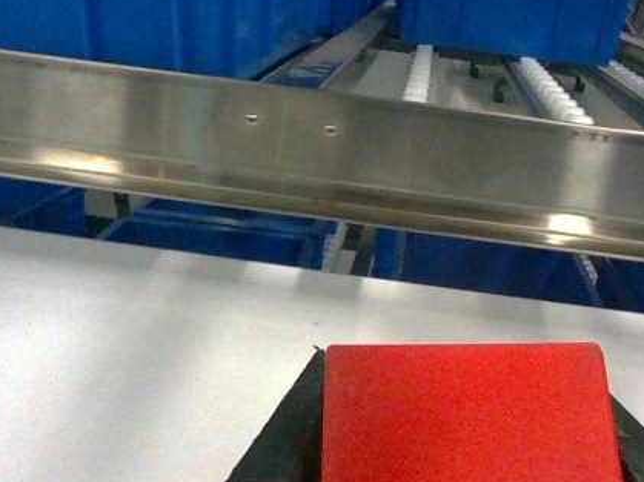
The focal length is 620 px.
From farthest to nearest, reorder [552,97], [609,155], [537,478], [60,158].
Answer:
[552,97]
[60,158]
[609,155]
[537,478]

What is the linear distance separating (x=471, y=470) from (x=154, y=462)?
36.9 cm

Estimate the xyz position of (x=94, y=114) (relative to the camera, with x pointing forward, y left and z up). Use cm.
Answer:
(46.8, 16.3, 9.2)

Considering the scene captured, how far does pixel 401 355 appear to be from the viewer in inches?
2.97

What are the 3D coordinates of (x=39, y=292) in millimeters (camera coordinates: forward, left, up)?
(529, 227, -42)

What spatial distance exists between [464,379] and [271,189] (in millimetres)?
415

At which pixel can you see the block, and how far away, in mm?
(471, 462), 69 mm

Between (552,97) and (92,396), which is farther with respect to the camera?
(552,97)

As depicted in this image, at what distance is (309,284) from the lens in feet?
1.786

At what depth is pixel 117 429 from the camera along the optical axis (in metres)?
0.419

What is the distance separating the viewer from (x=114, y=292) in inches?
20.89

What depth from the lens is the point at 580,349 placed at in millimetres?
74

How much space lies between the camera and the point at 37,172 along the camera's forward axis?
50.3 cm

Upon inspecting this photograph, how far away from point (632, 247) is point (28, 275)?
49.1 cm

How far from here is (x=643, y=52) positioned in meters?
0.974

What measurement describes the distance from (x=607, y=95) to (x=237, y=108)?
1.830 ft

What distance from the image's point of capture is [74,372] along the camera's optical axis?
0.460 metres

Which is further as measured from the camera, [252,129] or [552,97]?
[552,97]
